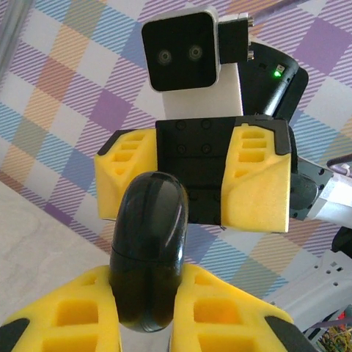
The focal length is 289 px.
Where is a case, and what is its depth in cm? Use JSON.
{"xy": [149, 249], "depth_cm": 6.9}
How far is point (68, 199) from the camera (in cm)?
80.3
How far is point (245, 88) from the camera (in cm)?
23.2
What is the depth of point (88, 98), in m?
0.747
